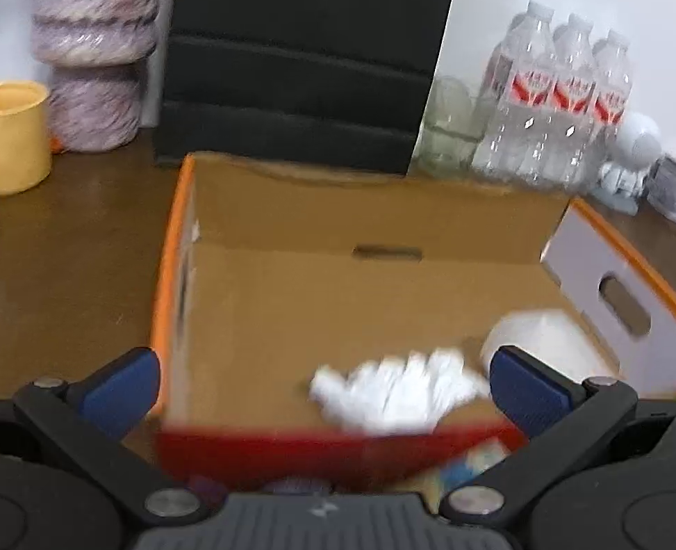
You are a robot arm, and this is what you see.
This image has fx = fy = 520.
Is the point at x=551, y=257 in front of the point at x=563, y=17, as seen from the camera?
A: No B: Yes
B: Yes
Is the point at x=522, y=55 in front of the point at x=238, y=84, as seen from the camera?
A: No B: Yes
A: No
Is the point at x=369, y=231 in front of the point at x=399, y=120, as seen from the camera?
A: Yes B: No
A: Yes
